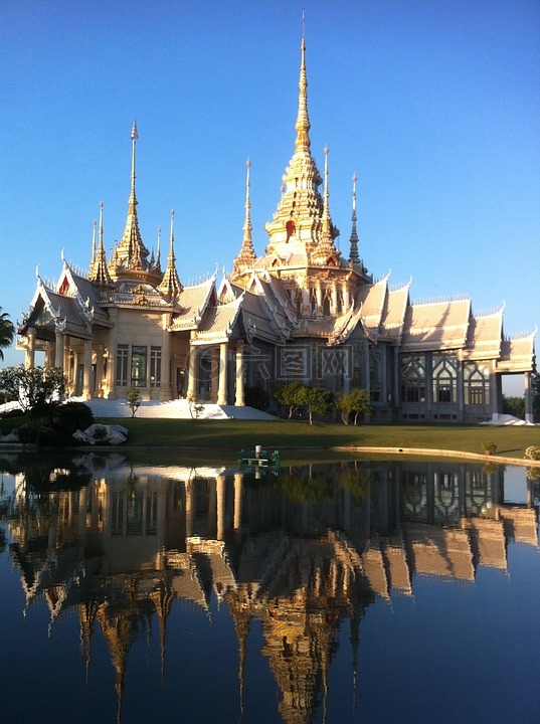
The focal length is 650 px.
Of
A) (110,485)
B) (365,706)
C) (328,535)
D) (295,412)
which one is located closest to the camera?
(365,706)

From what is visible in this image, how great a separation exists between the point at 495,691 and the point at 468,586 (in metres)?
3.04

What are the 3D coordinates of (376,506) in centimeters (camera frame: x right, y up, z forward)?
(240, -325, 1475)

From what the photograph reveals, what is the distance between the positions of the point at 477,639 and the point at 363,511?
7.51m

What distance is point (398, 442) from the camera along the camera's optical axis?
3500 cm

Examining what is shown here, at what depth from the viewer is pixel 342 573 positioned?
28.3 feet

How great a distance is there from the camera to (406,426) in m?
43.3

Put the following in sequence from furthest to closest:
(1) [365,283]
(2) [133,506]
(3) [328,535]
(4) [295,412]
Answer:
(1) [365,283]
(4) [295,412]
(2) [133,506]
(3) [328,535]

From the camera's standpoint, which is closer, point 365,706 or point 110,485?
point 365,706

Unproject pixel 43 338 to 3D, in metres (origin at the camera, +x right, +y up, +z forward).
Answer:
(-16.39, 1.71, 47.44)

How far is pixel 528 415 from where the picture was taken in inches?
2235

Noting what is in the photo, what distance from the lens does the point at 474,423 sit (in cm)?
5659

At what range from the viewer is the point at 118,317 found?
152 feet

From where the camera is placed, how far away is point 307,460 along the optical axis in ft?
93.0

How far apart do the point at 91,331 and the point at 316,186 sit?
121ft

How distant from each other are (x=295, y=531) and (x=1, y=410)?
112ft

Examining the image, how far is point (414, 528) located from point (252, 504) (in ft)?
13.2

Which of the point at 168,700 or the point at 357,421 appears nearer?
the point at 168,700

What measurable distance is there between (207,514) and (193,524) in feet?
3.40

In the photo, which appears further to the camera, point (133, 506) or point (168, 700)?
point (133, 506)

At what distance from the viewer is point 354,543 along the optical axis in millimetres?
10680

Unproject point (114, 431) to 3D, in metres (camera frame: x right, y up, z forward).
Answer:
(-7.60, -3.41, 31.94)

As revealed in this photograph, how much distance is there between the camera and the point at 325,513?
44.3 ft
